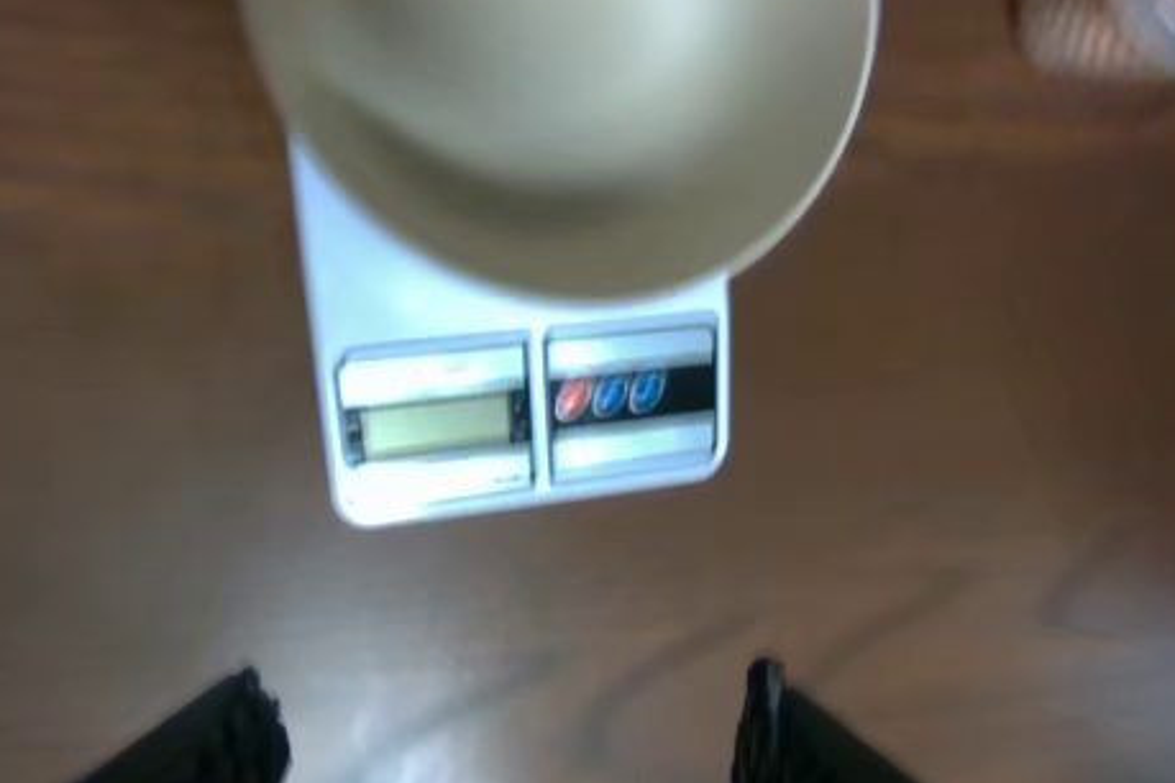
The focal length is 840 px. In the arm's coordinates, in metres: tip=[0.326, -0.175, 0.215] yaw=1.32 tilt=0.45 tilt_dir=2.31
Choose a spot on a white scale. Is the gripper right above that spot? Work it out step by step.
White scale: pixel (513, 403)
Spot straight below the gripper: (362, 479)
Gap right in the image ~ 0.054 m
Gap up in the image ~ 0.027 m
Image right, in the arm's axes = (cos(yaw), sin(yaw)) = (cos(1.32), sin(1.32)) = (0.248, 0.969)
Image up, in the arm's axes = (-sin(yaw), cos(yaw)) = (-0.969, 0.248)
Move = gap right * image right + gap up * image up = 0.054 * (0.248, 0.969) + 0.027 * (-0.969, 0.248) = (-0.013, 0.059) m
Target = tip + move = (0.326, -0.175) + (-0.013, 0.059) = (0.313, -0.116) m
Distance to move = sqrt((-0.013)**2 + 0.059**2) = 0.060 m
Lined up (within 0.02 m)? 0.060 >= 0.02, so no
